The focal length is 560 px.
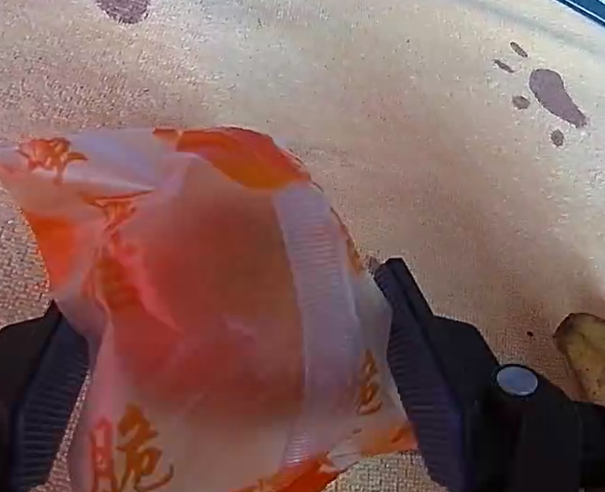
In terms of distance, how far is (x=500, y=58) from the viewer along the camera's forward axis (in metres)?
0.273

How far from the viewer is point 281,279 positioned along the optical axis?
3.52 inches

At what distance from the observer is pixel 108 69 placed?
0.169 metres

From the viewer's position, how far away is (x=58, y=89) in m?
0.159

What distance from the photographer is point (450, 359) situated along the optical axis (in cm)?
9.0

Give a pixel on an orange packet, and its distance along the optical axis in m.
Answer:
(215, 336), 0.085 m

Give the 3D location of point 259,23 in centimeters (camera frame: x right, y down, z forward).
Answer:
(-1.6, -8.7, 20.8)

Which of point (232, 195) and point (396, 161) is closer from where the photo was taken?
point (232, 195)

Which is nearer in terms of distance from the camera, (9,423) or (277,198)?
(9,423)

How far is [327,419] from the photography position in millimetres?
94

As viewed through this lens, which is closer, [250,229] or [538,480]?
[538,480]

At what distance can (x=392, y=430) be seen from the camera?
107mm

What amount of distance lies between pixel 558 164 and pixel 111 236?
22.8 centimetres

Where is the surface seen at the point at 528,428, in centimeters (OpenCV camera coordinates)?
(3.2, 2.7, 7.4)

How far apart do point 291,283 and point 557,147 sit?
0.215 metres

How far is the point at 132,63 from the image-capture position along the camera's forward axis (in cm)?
17.4

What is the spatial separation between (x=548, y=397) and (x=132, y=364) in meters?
0.063

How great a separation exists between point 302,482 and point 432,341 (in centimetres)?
3.4
